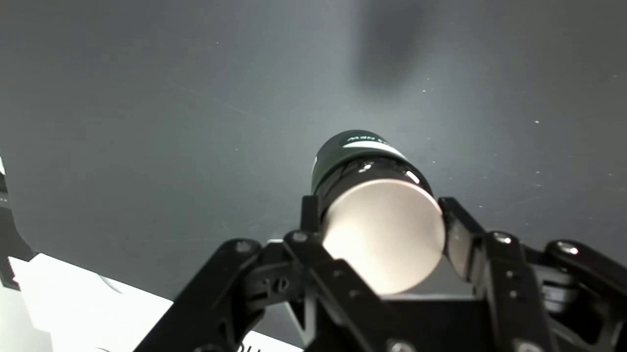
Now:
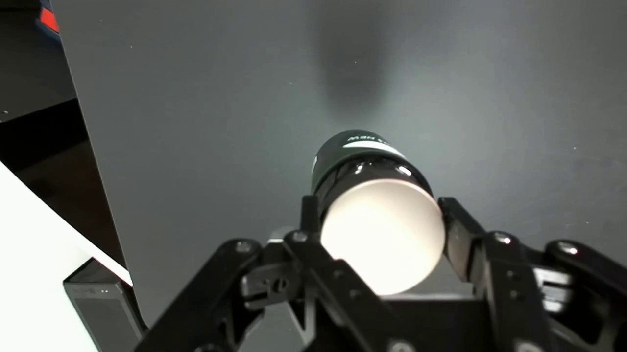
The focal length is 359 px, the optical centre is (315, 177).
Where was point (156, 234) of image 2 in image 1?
[31, 150]
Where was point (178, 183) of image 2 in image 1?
[55, 107]
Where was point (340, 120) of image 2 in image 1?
[200, 87]
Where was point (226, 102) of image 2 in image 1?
[104, 45]
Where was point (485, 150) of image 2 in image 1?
[311, 142]
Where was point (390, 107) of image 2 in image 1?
[242, 87]
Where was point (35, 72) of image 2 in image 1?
out of view
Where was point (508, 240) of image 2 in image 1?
on the gripper
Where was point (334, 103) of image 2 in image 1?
[196, 71]
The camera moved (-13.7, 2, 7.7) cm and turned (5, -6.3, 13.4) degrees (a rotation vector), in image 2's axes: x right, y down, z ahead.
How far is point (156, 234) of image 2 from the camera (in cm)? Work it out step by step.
Match in image 1: (31, 150)
Lens distortion: small
With the camera's turn undone = (31, 150) rotated by (-5, 6.3, -13.4) degrees = (94, 239)
Disparity in x = 94 - 156 = -62 px
Pixels from centre = 94 - 315 = -221 px
Depth = (focal length · move right - pixels from centre · move ahead) / disparity = (359 · (-13.7) - (-221) · 7.7) / (-62) = (-4918.3 - (-1701.7)) / (-62) = -3216.6 / (-62) = 51.9 cm
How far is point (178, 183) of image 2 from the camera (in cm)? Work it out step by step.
Match in image 1: (55, 107)
Lens distortion: small
With the camera's turn undone = (55, 107) rotated by (-5, 6.3, -13.4) degrees = (107, 195)
Disparity in x = 107 - 178 = -71 px
Pixels from centre = 107 - 315 = -208 px
Depth = (focal length · move right - pixels from centre · move ahead) / disparity = (359 · (-13.7) - (-208) · 7.7) / (-71) = (-4918.3 - (-1601.6)) / (-71) = -3316.7 / (-71) = 46.7 cm
